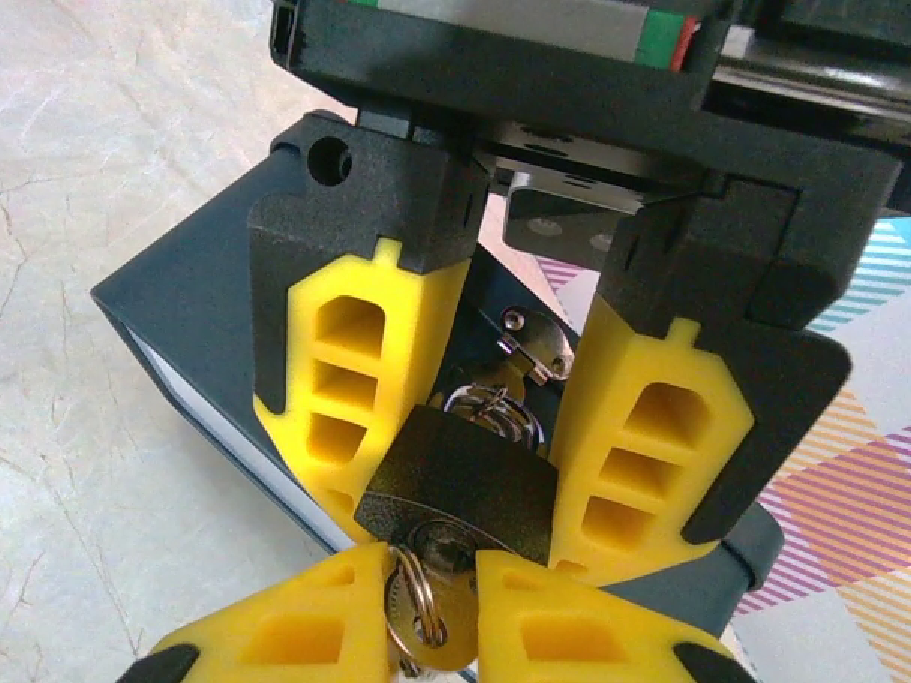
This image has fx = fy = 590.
Question: Sweeping a ruler's edge bottom-to-top across the picture, which object does it meet first, the small silvery key at x=439, y=622 or the dark padlock at x=462, y=472?
Options: the small silvery key | the dark padlock
Answer: the small silvery key

Question: Suppose a robot drags the dark tin at x=200, y=322 a little to the left. Relative to the image, is that away from the centre or toward the centre?
Options: toward the centre | away from the centre
Answer: away from the centre

